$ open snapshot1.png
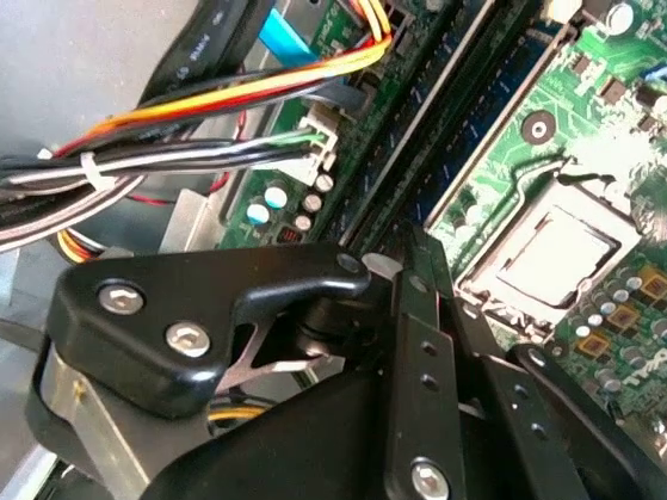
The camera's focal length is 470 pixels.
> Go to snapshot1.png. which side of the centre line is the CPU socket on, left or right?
Right
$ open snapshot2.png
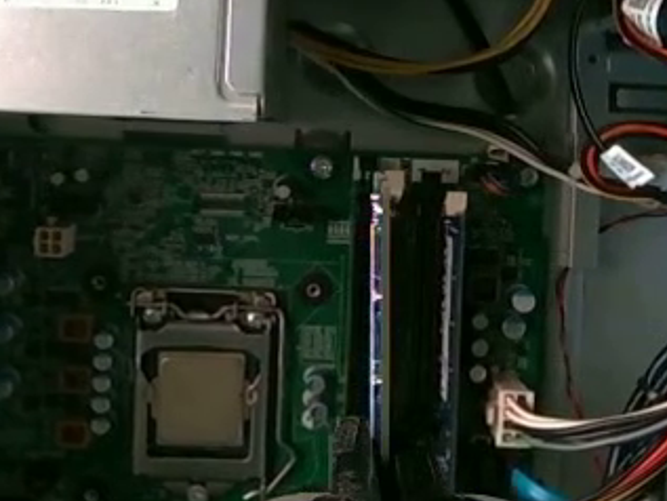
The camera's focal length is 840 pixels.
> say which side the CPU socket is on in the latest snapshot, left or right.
Left
